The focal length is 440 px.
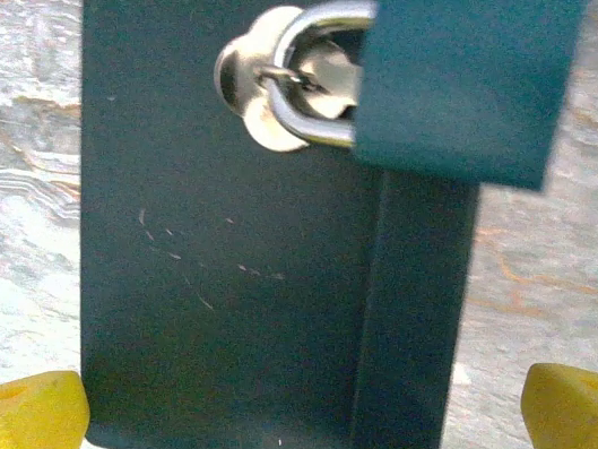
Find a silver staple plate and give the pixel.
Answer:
(240, 75)

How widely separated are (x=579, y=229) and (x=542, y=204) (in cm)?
2.0

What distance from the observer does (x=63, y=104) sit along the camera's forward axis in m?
0.21

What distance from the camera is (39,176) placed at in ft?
0.72

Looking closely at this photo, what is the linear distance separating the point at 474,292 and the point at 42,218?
216 millimetres

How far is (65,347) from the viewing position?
0.23 m

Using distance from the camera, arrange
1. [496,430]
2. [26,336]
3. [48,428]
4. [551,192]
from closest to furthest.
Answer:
[48,428] → [551,192] → [496,430] → [26,336]

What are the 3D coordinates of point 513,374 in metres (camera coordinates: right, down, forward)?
(0.102, 0.071, 0.208)

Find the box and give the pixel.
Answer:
[219, 290]

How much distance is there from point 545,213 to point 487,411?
99mm

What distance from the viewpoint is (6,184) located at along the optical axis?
0.22 m

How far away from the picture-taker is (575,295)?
199 mm

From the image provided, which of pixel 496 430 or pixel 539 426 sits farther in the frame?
pixel 496 430

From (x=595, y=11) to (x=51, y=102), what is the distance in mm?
247

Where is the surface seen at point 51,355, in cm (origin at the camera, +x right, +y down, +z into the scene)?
(-13.3, 7.1, 23.6)

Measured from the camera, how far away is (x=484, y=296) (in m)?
0.20

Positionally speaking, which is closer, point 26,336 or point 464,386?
point 464,386

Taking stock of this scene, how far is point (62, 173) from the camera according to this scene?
0.718 ft

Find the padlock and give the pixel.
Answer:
(457, 75)

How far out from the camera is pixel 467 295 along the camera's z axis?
0.674 ft
